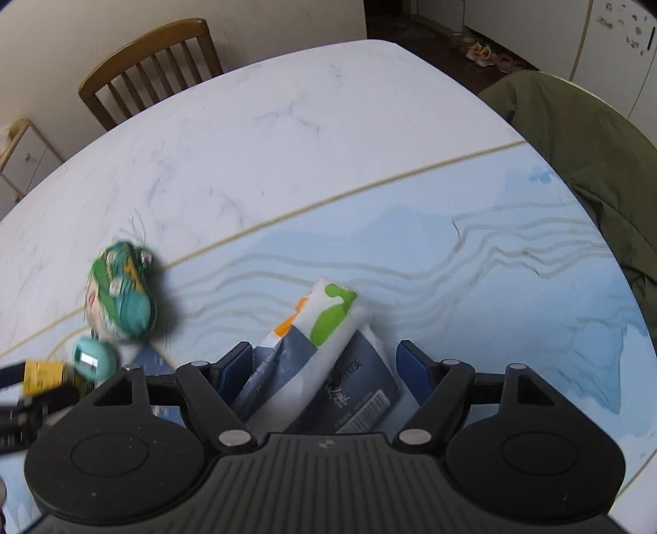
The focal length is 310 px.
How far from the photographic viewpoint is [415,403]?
0.147 metres

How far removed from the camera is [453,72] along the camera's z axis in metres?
1.535

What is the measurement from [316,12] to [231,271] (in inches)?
42.24

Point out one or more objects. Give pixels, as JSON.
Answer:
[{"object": "olive green jacket", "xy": [596, 173]}]

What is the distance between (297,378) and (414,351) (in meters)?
0.049

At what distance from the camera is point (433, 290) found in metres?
0.177

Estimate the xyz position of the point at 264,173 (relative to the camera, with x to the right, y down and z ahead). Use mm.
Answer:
(-50, -82, 239)

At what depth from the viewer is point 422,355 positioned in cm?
11.3

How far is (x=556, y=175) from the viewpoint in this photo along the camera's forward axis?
202 mm

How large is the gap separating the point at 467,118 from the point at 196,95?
1.082 ft

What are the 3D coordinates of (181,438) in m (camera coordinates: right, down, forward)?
(-0.030, 0.034, 0.052)

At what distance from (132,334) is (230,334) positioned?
6.5 centimetres

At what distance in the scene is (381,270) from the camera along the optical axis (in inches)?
7.40

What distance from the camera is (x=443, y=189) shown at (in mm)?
209

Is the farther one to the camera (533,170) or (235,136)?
(235,136)

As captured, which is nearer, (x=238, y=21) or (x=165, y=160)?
(x=165, y=160)

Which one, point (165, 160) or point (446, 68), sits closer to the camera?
point (165, 160)

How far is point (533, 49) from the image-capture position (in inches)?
45.93
